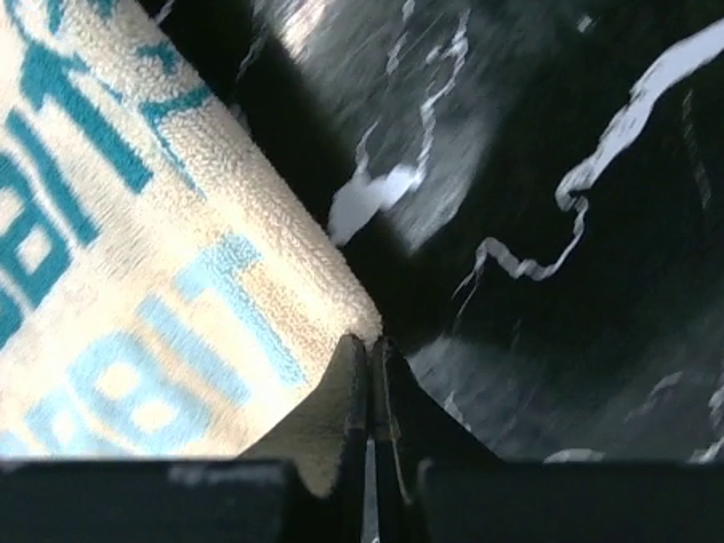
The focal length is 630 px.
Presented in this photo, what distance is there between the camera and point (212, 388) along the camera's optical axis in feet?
0.58

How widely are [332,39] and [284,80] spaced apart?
0.02 metres

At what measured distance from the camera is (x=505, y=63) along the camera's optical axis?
0.13 meters

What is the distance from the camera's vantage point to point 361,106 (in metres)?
0.14

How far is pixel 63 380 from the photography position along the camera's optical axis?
0.648 feet

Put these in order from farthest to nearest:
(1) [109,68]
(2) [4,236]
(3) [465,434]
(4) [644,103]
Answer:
(2) [4,236], (1) [109,68], (4) [644,103], (3) [465,434]

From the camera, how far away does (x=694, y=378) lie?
0.14 meters

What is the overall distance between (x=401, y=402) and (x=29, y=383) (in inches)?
6.08

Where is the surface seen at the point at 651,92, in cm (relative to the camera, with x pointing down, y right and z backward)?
(-3.6, 5.8, -12.3)

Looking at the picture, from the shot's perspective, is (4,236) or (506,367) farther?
(4,236)

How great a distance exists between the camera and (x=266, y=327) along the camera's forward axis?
15.8 cm

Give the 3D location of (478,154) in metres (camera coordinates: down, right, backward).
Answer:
(-0.026, 0.026, -0.139)

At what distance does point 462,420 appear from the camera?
165 mm

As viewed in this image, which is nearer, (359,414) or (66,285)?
(359,414)

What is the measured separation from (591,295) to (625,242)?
1.4 cm

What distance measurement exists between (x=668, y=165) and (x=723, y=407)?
0.189ft

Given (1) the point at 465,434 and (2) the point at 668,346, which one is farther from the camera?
(2) the point at 668,346

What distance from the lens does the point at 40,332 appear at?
19.4cm

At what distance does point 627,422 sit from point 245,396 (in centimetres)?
9.9

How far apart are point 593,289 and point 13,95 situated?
6.04 inches

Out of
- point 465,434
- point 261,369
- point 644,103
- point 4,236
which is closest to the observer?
point 465,434

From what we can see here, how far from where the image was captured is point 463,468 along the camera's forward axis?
3.4 cm

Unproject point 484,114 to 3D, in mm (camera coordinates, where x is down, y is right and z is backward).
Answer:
(-34, 27, -136)
